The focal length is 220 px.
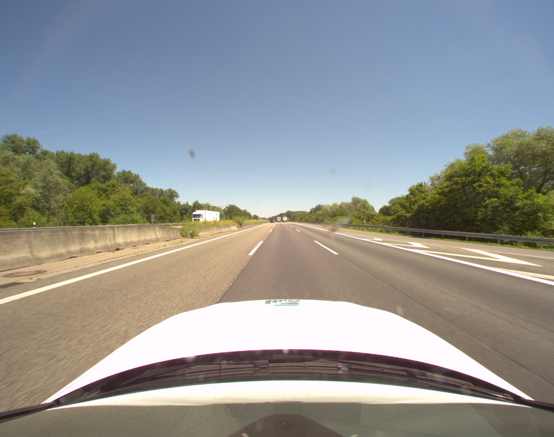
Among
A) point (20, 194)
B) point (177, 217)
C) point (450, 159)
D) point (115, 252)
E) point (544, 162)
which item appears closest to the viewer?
point (115, 252)

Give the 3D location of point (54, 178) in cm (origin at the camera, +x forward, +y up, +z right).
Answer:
(3513, 622, -3546)

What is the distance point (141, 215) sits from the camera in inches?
2040

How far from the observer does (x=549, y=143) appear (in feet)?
58.0

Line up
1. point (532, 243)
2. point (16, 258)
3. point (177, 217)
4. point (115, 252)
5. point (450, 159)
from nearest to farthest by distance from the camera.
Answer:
point (16, 258), point (115, 252), point (532, 243), point (450, 159), point (177, 217)

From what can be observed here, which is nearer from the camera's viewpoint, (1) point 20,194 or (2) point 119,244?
(2) point 119,244

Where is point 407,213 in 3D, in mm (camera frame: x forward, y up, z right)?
(24573, 543, 14788)

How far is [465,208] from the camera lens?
757 inches

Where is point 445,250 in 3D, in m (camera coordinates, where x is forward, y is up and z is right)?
(10.03, -1.48, 7.83)

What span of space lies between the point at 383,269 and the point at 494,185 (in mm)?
17834

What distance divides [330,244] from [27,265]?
12451 millimetres

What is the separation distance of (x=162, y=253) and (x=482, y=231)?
24606mm

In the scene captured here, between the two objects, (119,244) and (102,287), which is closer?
(102,287)

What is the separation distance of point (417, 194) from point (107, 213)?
51.4 m

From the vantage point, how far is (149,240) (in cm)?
1353

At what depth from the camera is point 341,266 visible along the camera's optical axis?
6.94 metres

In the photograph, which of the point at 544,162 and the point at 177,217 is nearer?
the point at 544,162

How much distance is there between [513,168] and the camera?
20.0 m

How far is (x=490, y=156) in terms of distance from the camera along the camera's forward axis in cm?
2143

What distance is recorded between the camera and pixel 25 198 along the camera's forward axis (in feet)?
93.2

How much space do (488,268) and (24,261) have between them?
1453 cm

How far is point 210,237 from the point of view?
19.1 metres

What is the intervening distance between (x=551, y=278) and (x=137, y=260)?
40.5 ft
